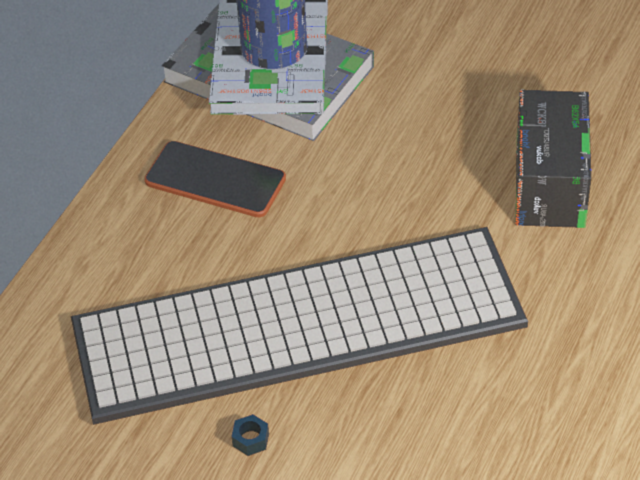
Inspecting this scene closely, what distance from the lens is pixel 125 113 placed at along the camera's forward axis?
297.5 centimetres

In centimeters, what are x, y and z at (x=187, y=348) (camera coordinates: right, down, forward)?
(-12.9, 10.6, 172.0)

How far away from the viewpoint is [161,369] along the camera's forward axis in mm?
1700

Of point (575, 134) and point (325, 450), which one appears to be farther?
point (575, 134)

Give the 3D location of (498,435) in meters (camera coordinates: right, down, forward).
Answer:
(0.168, 0.183, 1.656)

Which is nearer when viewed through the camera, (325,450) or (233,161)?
(325,450)

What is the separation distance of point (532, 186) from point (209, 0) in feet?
4.873

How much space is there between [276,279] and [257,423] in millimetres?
177

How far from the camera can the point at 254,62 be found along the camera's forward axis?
6.336 ft

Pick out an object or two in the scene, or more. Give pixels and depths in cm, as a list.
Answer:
- keyboard (294,324): 173.1 cm
- nut (246,427): 166.2 cm

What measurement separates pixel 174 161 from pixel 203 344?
261 mm

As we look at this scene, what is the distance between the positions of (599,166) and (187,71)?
466 mm

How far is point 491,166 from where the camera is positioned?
74.31 inches

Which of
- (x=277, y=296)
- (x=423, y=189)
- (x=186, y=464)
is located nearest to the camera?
(x=186, y=464)

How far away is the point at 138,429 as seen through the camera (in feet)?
5.494

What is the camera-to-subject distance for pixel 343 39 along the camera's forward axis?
1.992m

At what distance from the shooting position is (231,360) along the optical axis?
5.604 feet

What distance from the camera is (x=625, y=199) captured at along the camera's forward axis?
184.9 cm
